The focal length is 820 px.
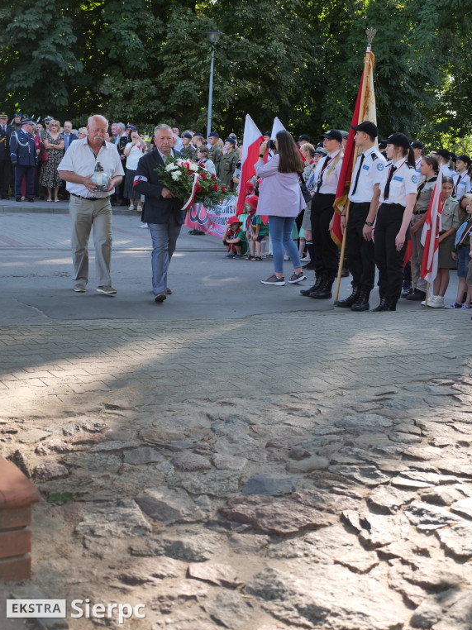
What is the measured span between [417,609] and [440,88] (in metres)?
40.7

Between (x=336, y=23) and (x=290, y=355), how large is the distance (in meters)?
35.9

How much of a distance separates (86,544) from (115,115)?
30960 mm

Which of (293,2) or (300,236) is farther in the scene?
(293,2)

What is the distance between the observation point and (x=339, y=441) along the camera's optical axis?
15.9 feet

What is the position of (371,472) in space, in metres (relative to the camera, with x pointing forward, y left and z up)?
(4.42, -0.73, -0.85)

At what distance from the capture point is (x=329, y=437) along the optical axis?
4.92 metres

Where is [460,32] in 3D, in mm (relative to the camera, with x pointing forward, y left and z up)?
(27356, -7470, 9413)

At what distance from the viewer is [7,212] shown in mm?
20612

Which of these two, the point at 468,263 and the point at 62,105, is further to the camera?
the point at 62,105

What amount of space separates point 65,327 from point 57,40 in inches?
1027

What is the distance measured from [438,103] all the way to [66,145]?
2454cm

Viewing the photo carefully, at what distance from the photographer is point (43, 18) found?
102 ft

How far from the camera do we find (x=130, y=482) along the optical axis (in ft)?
13.5

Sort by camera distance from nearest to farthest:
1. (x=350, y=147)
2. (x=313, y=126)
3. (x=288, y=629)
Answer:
1. (x=288, y=629)
2. (x=350, y=147)
3. (x=313, y=126)

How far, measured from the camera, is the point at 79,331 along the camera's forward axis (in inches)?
294

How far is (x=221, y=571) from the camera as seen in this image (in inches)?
131

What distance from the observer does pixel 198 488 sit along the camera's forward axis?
4.11m

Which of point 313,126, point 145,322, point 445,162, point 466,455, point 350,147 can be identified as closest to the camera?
point 466,455

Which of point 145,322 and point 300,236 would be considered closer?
point 145,322

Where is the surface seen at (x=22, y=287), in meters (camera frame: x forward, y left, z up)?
(10.23, 2.66, 0.35)

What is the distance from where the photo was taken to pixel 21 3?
31.3 meters

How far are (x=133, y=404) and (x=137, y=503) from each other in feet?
4.85
